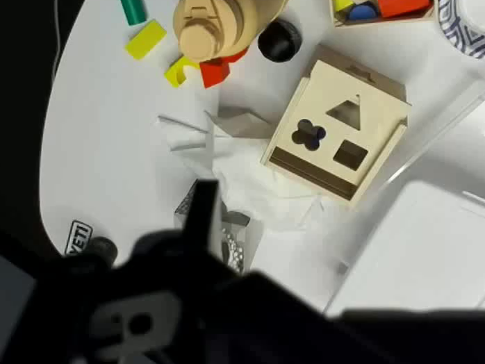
Query: The wooden shape-sorter box located at (x=343, y=123) should sit in the middle of the final image. Trimming is not allowed, only adding canvas: which side, right or left? Return JSON.
Result: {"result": "right"}
Query: Say someone nudges the wooden shape-sorter box located at (x=343, y=123) straight toward the middle of the picture. Would it slide left or right? Return JSON.
Result: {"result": "left"}
